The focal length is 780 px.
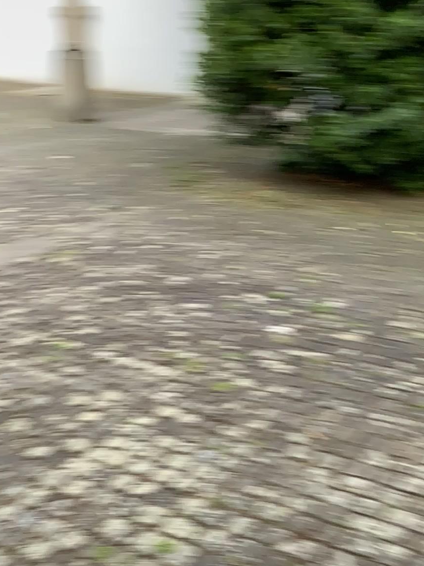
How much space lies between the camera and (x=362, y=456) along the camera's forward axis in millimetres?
2775

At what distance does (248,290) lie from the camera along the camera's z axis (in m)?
4.54

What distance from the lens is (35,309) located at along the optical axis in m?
4.18

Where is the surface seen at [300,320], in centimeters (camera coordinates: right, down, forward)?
(46, 19, 409)

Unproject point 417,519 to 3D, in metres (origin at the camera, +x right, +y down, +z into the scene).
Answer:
(0.64, 0.73, 2.42)

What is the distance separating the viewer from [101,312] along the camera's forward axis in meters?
4.16

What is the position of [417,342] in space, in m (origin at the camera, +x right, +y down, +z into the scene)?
(0.99, 0.29, 3.82)

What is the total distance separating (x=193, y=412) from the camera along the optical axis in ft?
10.2

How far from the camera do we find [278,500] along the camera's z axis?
250 cm

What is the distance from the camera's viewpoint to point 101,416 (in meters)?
3.06

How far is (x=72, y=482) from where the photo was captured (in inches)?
102

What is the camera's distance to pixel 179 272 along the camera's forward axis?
15.9 ft
